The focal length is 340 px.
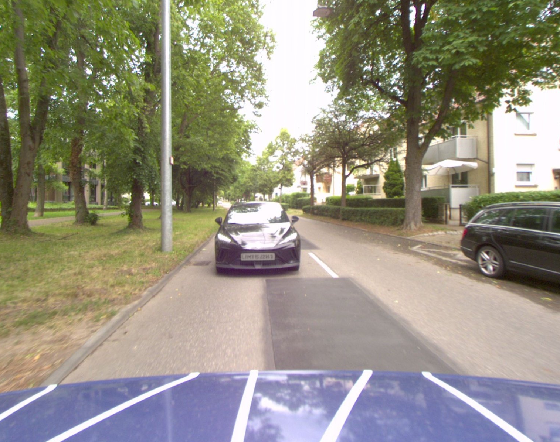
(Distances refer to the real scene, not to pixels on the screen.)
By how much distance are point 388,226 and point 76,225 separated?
1621cm

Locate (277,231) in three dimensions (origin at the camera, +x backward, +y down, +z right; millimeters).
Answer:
(-7692, 227, -90)

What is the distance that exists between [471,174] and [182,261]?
1926cm

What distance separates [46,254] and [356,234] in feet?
41.7

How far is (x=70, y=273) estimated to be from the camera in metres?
6.65

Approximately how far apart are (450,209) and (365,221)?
4.45 meters

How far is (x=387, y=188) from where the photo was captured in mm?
28982

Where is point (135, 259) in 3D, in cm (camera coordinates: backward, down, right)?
(-838, 96, -371)

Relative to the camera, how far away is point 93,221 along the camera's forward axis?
17.4 metres

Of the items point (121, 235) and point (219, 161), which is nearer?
point (121, 235)

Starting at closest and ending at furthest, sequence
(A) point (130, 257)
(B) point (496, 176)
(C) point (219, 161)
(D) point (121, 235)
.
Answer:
(A) point (130, 257) < (D) point (121, 235) < (B) point (496, 176) < (C) point (219, 161)

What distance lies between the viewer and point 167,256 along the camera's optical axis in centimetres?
874

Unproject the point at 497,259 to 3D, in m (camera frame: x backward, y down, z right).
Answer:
(-6.64, 0.68, 4.01)

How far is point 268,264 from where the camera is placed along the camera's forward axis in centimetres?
710

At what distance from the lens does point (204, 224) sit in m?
20.2

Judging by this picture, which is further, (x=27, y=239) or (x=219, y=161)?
(x=219, y=161)

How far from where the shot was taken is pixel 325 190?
48589 mm

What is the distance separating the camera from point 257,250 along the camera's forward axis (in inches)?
258

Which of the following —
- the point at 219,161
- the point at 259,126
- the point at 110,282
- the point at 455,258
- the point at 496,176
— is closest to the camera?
the point at 110,282

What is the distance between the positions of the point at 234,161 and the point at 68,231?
25535 mm

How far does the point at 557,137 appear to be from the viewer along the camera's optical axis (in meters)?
19.9

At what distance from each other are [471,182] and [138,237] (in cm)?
1933

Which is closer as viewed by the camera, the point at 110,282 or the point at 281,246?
the point at 110,282
